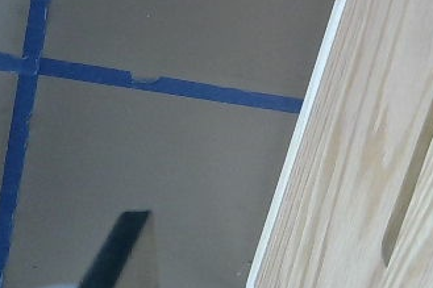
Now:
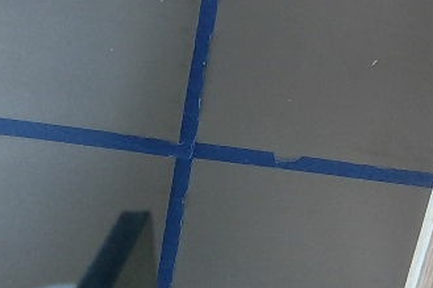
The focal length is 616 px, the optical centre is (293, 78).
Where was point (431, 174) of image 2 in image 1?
[297, 99]
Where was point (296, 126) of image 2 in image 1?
[155, 44]
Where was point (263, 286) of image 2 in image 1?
[119, 212]
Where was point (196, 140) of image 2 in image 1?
[42, 55]
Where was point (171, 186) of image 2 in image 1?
[14, 104]
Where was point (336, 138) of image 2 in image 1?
[198, 58]
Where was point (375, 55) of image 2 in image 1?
out of view
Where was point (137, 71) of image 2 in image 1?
out of view
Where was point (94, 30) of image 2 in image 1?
out of view
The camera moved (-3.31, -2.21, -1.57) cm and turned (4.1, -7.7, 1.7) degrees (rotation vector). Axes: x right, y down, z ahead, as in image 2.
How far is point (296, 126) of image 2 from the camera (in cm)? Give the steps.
Same point in image 1: (155, 44)
Lens distortion: small
Without the rotation = (155, 44) rotated by (-4.1, 7.7, -1.7) degrees = (240, 91)
Disparity in x = 240 - 296 = -56 px
Pixels from centre = 240 - 293 = -53 px
Depth = (focal length × move right - pixels from centre × move ahead) / disparity = (616 × (-3.31) - (-53) × (-1.57)) / (-56) = (-2038.96 - 83.21) / (-56) = -2122.17 / (-56) = 37.9 cm
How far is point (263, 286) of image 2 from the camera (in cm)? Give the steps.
Same point in image 1: (119, 212)
Lens distortion: small
Without the rotation = (119, 212) rotated by (-4.1, 7.7, -1.7) degrees = (208, 258)
Disparity in x = 208 - 263 = -55 px
Pixels from centre = 208 - 293 = -85 px
Depth = (focal length × move right - pixels from centre × move ahead) / disparity = (616 × (-3.31) - (-85) × (-1.57)) / (-55) = (-2038.96 - 133.45) / (-55) = -2172.41 / (-55) = 39.5 cm
